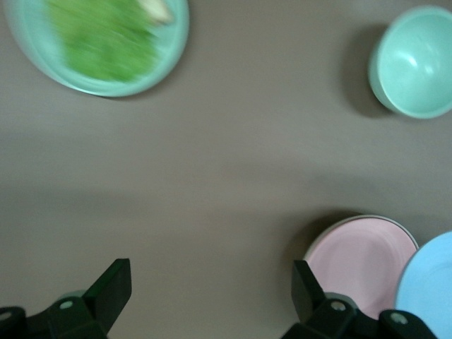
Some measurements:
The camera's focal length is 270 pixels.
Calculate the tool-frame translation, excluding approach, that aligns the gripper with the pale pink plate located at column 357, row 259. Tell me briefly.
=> The gripper should go 8.0 in right and 3.5 in down.
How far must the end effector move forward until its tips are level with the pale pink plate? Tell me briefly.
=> About 9.4 in along the axis.
